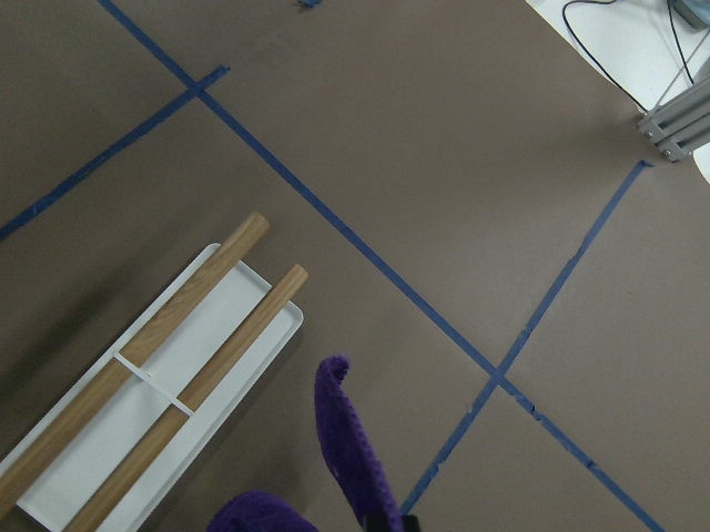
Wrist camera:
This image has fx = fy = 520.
What distance separates pixel (673, 406) from the camera?
A. 102.5cm
B. 56.1cm
Answer: B.
From where this photo was taken, how far away is pixel (634, 377)?
A. 31.6cm
B. 97.7cm
C. 55.6cm
Answer: C.
What distance is pixel (203, 67) from the camera at?
A. 88.6cm
B. 50.6cm
C. 28.8cm
D. 16.5cm
Answer: B.
How far are pixel (634, 377) and pixel (626, 494) from each other?
A. 12.0cm
B. 63.1cm
C. 36.3cm
D. 20.9cm
Answer: A.
